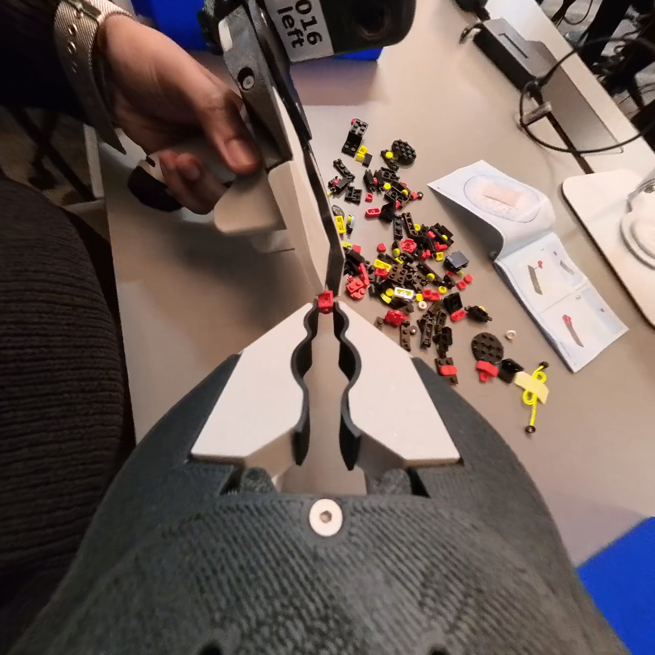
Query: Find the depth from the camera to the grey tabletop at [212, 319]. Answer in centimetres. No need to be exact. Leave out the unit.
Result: 22
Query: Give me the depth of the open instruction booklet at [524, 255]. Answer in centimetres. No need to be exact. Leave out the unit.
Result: 30
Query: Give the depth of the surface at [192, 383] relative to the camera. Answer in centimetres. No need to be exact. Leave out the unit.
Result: 20
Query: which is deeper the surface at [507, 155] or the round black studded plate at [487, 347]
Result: surface at [507, 155]
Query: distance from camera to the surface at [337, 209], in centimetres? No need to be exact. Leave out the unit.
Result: 27
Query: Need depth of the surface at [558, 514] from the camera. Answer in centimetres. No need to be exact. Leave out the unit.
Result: 22
